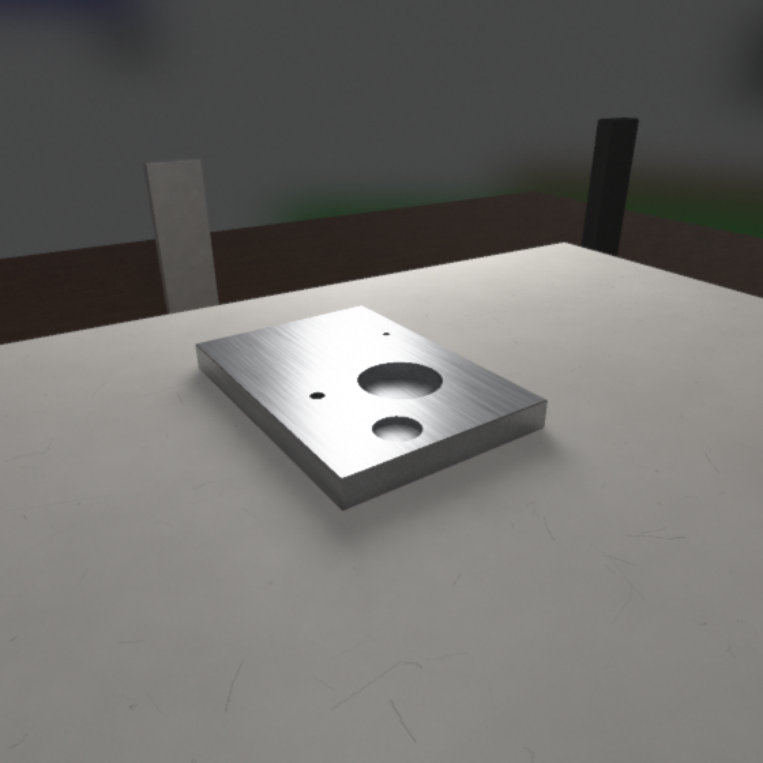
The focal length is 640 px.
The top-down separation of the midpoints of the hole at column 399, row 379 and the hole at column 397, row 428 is 6 cm.
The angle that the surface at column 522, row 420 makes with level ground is 90°.
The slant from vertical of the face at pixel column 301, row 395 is 90°.
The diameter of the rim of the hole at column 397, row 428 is 3 cm.
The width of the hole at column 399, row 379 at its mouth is 5 cm.
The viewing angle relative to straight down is 64°.
